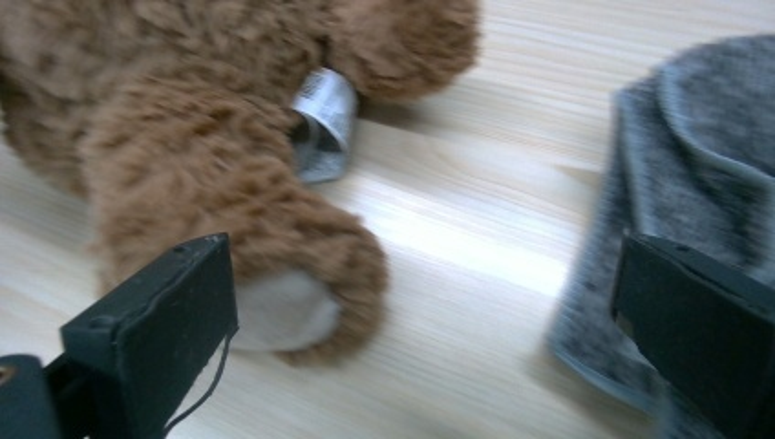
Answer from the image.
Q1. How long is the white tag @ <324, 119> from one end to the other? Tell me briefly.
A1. Tip to tip, the white tag @ <324, 119> measures about 0.055 m.

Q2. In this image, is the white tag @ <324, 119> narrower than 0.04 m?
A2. Yes.

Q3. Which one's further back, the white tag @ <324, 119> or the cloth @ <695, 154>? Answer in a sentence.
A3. Checking the white tag @ <324, 119> against the cloth @ <695, 154>, the farther from the camera turns out to be the white tag.

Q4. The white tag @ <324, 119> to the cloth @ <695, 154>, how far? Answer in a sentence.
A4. The direct distance between the white tag @ <324, 119> and the cloth @ <695, 154> works out to 0.144 m.

